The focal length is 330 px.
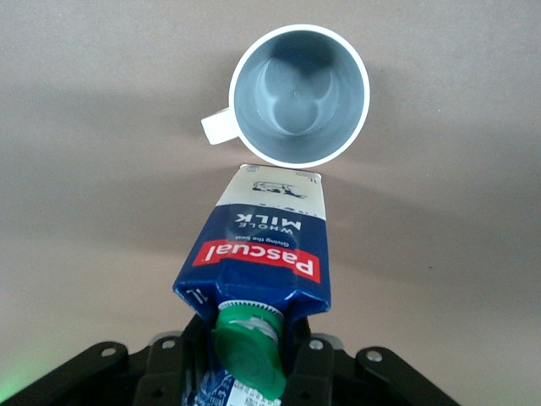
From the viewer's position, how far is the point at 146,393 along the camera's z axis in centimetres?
8.4

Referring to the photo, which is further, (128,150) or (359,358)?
(128,150)

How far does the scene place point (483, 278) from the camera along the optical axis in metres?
0.336

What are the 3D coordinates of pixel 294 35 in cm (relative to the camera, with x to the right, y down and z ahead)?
(1.3, -10.0, 19.1)

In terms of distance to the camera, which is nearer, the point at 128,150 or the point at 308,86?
the point at 308,86

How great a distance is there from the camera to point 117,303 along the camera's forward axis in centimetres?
37.6

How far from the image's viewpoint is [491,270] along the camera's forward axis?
332 mm

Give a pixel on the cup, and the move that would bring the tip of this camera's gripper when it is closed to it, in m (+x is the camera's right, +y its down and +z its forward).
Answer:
[300, 95], offset (0.033, -0.156, 0.112)

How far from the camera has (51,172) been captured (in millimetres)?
320

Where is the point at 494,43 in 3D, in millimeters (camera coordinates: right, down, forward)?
(175, -129, 257)

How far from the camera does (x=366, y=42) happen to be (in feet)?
0.859

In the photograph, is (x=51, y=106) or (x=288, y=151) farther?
(x=51, y=106)

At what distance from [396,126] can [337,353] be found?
22.1 cm

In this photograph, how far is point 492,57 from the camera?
0.261 metres

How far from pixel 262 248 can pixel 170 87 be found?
7.84 inches

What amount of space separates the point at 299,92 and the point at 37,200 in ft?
0.932

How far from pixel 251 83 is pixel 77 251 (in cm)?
26.4

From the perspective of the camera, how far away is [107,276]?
36.3cm
